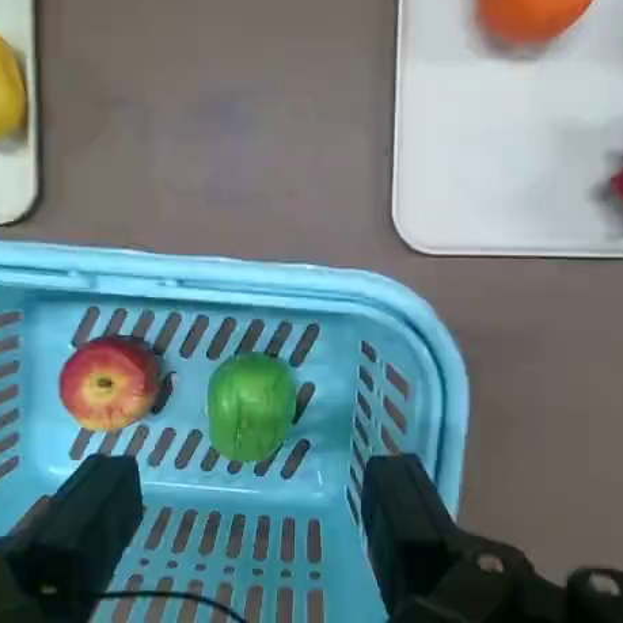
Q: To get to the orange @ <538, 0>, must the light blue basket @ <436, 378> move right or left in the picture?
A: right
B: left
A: A
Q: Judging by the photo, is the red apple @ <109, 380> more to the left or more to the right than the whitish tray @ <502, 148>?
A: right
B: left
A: B
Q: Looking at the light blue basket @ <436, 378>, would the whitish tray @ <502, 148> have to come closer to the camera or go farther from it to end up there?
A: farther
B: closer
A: B
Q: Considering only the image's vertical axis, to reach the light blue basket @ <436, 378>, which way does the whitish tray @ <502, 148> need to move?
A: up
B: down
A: B
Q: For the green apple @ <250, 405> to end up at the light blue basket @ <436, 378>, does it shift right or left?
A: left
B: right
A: B
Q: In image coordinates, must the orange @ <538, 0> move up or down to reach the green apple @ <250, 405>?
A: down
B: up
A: A
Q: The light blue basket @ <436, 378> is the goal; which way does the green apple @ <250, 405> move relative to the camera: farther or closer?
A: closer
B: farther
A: A
